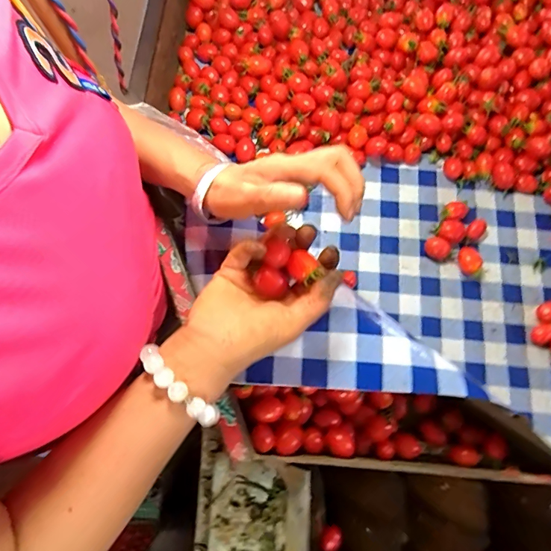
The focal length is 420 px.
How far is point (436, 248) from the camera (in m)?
0.50
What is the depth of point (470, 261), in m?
0.49
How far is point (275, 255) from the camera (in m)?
0.33
